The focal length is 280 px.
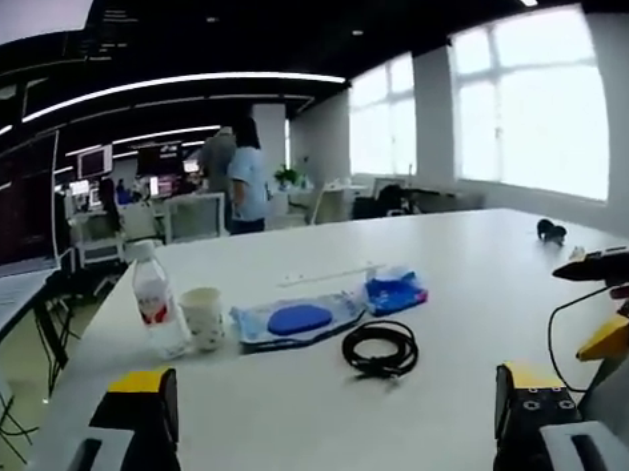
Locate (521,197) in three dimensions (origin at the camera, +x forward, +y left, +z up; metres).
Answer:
(2.118, -1.927, 0.391)

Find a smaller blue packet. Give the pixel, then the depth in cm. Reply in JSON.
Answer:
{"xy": [395, 290], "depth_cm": 53.5}

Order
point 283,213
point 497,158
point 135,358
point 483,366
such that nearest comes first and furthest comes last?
point 483,366, point 135,358, point 497,158, point 283,213

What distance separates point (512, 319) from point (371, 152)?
4.165 meters

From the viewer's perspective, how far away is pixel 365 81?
4105 millimetres

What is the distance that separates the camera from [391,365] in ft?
1.065

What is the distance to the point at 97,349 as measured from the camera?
35.8 cm

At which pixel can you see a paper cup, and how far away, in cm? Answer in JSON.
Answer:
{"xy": [201, 319], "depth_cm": 36.4}

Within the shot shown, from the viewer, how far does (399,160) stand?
12.214 feet

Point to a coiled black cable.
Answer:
[380,349]

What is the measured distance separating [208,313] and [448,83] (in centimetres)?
335.2

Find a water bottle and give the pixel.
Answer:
(151,305)

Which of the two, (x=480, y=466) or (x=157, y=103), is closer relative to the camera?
(x=480, y=466)

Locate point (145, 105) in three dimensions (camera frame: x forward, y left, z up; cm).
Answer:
(420.7, 316.3, 246.9)

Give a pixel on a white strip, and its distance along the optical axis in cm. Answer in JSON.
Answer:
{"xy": [320, 278], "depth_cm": 65.8}

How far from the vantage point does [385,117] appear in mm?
3829

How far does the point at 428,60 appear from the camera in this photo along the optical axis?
2.777m

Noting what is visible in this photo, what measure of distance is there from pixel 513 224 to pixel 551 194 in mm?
1245

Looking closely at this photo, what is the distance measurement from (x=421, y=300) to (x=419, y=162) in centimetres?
317.0

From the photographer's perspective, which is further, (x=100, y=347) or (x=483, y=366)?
(x=100, y=347)

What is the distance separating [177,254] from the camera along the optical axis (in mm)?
922

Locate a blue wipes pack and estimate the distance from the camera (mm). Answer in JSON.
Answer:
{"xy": [300, 319], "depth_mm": 452}

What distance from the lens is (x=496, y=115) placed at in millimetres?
2242
